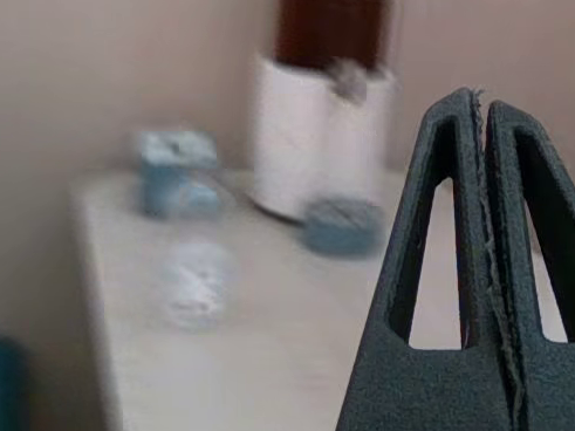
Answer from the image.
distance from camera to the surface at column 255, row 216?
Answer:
123.4 centimetres
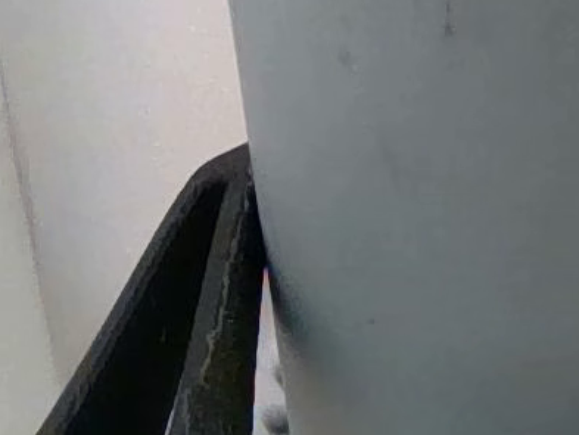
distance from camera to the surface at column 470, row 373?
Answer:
10.5 centimetres
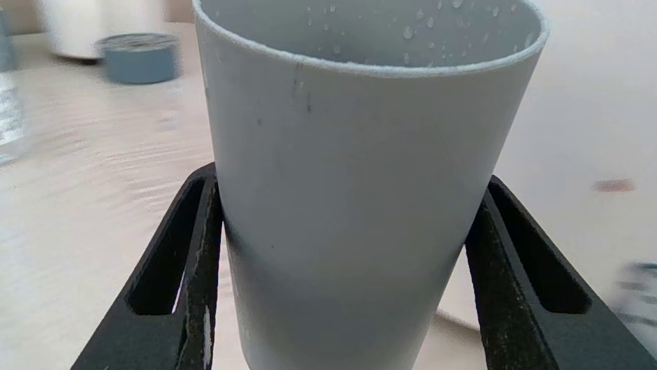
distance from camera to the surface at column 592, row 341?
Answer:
8.7 centimetres
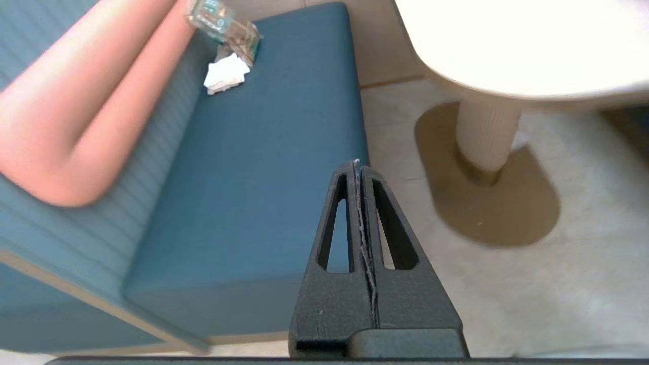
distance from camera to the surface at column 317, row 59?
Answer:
101.4 centimetres
